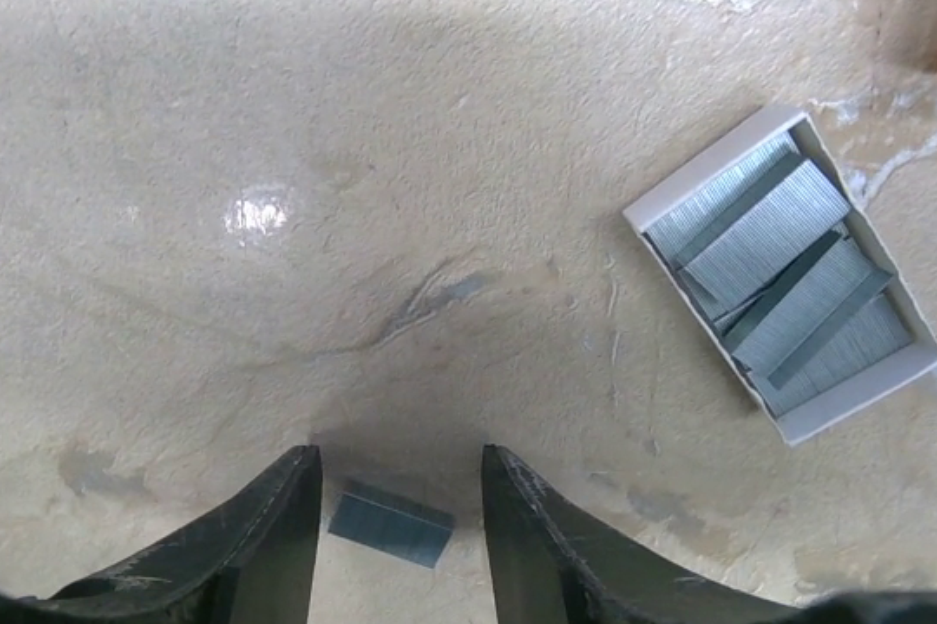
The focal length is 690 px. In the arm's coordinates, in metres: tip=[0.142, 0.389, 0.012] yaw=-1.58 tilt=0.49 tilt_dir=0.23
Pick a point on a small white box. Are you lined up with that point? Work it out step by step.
Small white box: pixel (923, 354)
Where the gripper would land: (403, 456)
Error right in the image ≈ 0.096 m
Error up in the image ≈ 0.032 m
Image right, in the arm's axes = (cos(yaw), sin(yaw)) = (cos(-1.58), sin(-1.58)) = (-0.009, -1.000)
Image up, in the arm's axes = (-sin(yaw), cos(yaw)) = (1.000, -0.009)
Move = error right × image right + error up × image up = 0.096 × (-0.009, -1.000) + 0.032 × (1.000, -0.009) = (0.031, -0.096) m
Target = tip + move = (0.142, 0.389) + (0.031, -0.096) = (0.173, 0.293) m
Distance to move = √(0.031² + (-0.096)²) = 0.101 m
Lined up (within 0.02 m)? 0.101 ≥ 0.02, so no
